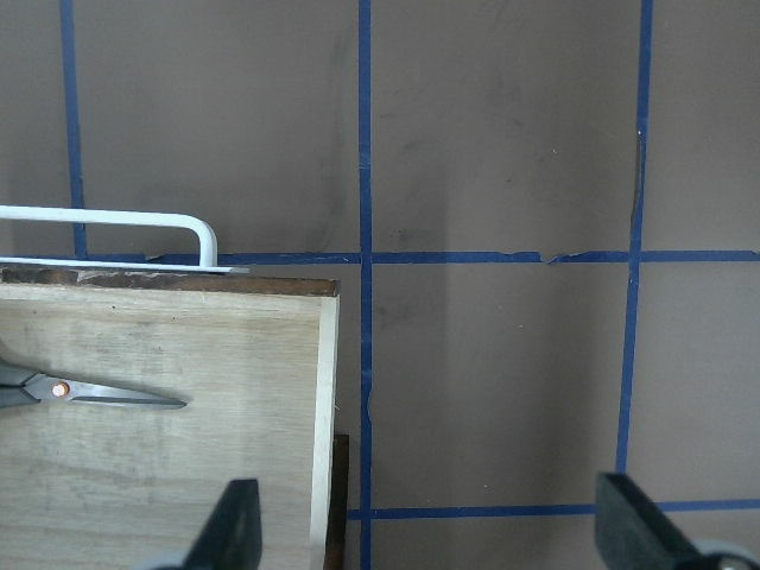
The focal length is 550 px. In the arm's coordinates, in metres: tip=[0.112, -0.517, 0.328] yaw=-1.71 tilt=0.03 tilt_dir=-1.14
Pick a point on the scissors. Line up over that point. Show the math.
Scissors: at (25, 386)
Going straight down, the gripper lands at: (388, 322)
Offset right in the image ≈ -0.235 m
Offset up in the image ≈ -0.017 m
Image right, in the arm's axes = (cos(yaw), sin(yaw)) = (cos(-1.71), sin(-1.71)) = (-0.139, -0.990)
Image up, in the arm's axes = (-sin(yaw), cos(yaw)) = (0.990, -0.139)
Move = offset right × image right + offset up × image up = -0.235 × (-0.139, -0.990) + (-0.017) × (0.990, -0.139) = (0.016, 0.235) m
Goal = tip + move = (0.112, -0.517) + (0.016, 0.235) = (0.128, -0.282) m
Distance to move = √(0.016² + 0.235²) = 0.236 m
Lined up to begin with (within 0.02 m)? 0.236 ≥ 0.02, so no
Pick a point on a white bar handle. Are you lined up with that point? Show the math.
White bar handle: at (8, 213)
Going straight down, the gripper lands at: (388, 322)
Offset right in the image ≈ -0.225 m
Offset up in the image ≈ 0.092 m
Image right, in the arm's axes = (cos(yaw), sin(yaw)) = (cos(-1.71), sin(-1.71)) = (-0.139, -0.990)
Image up, in the arm's axes = (-sin(yaw), cos(yaw)) = (0.990, -0.139)
Move = offset right × image right + offset up × image up = -0.225 × (-0.139, -0.990) + 0.092 × (0.990, -0.139) = (0.122, 0.210) m
Goal = tip + move = (0.112, -0.517) + (0.122, 0.210) = (0.234, -0.307) m
Distance to move = √(0.122² + 0.210²) = 0.243 m
Lined up (within 0.02 m)? 0.243 ≥ 0.02, so no
